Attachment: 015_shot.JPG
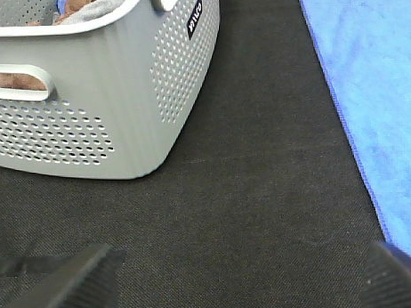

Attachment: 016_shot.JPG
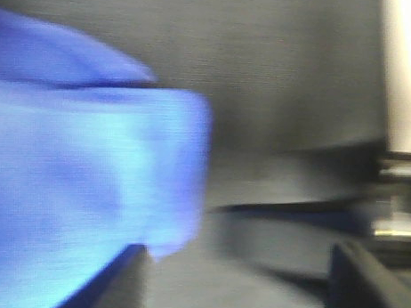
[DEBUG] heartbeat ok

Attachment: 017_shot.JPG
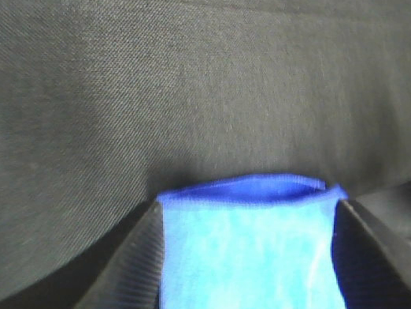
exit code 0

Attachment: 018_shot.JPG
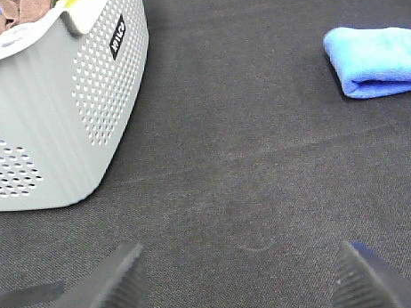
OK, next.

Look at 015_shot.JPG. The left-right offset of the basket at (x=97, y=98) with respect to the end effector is 11.6 centimeters left.
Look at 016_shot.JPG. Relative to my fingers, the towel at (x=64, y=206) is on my left.
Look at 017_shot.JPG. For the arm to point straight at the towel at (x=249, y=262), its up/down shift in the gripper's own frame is 12.6 centimeters down.
